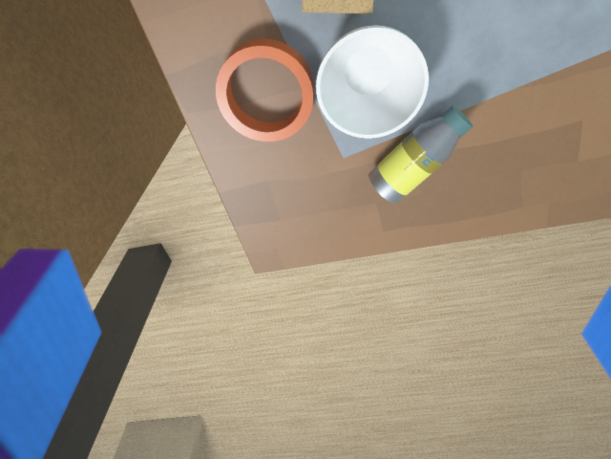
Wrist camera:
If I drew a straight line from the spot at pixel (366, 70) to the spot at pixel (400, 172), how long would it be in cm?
10.8 cm
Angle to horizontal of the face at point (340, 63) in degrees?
42 degrees
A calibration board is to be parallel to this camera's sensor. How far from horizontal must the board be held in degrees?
39 degrees
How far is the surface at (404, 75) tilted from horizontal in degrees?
46 degrees
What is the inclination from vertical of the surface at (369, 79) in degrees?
90 degrees
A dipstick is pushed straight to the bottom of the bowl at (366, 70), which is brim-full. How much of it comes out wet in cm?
4.3 cm
